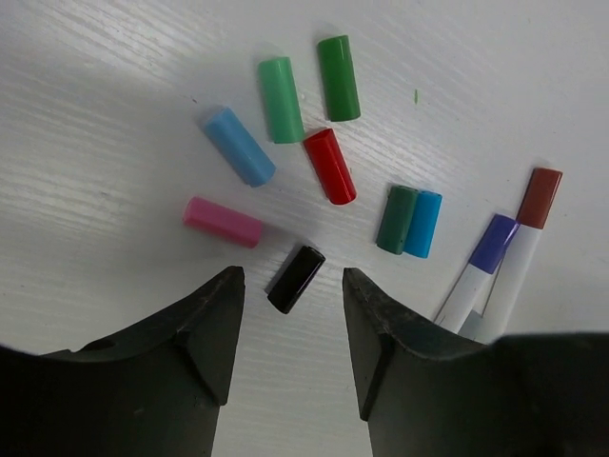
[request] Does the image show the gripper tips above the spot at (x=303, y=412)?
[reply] yes
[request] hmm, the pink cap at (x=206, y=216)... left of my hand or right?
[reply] left
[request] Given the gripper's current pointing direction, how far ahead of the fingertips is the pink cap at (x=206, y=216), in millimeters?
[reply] 14 millimeters
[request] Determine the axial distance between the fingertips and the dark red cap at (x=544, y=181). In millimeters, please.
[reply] 56 millimeters
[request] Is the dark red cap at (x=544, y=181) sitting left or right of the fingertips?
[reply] right
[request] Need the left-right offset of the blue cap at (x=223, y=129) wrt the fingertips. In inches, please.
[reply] left by 1.0 inches
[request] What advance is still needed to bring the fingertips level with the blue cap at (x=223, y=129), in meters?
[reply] 0.032 meters
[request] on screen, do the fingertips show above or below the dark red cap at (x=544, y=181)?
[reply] below
